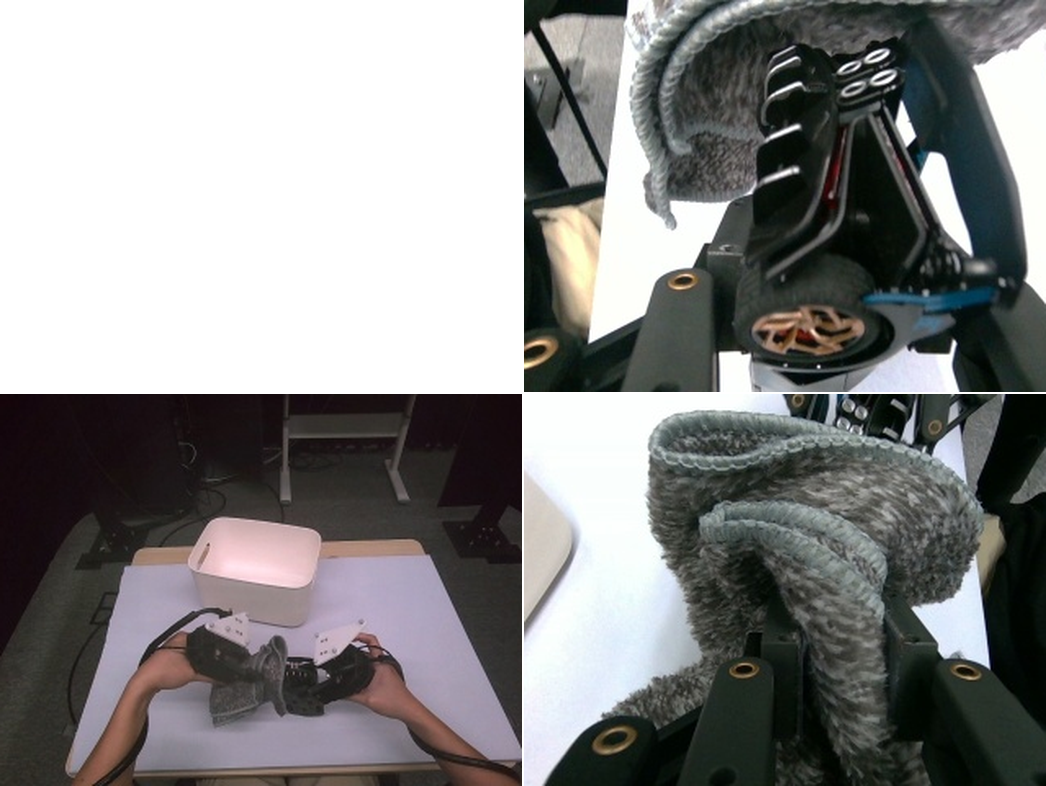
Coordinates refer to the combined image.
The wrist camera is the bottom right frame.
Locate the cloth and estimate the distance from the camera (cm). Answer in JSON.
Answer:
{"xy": [823, 517], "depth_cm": 8.0}

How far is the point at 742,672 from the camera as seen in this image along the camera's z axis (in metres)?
0.072

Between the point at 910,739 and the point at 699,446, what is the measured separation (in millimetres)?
85

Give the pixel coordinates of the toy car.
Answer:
[880,414]

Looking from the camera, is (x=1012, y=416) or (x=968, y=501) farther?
(x=1012, y=416)

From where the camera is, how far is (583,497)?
27.3cm

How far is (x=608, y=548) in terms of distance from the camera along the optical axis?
10.15 inches

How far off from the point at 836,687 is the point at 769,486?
52 millimetres

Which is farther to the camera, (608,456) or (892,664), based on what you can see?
(608,456)

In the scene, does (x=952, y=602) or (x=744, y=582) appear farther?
(x=952, y=602)

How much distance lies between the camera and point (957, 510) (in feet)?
0.285

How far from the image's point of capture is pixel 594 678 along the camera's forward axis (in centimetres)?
22.4

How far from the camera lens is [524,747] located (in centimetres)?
21.1

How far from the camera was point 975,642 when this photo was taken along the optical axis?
0.226 metres

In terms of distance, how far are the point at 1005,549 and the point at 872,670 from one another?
1.118 ft

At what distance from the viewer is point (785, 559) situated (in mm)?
80

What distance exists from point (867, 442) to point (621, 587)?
21.2 cm

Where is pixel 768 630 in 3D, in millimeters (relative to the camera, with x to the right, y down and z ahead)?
(-4, 9, 83)

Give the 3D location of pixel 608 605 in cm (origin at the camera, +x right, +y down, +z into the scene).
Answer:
(-11.8, 1.0, 24.2)
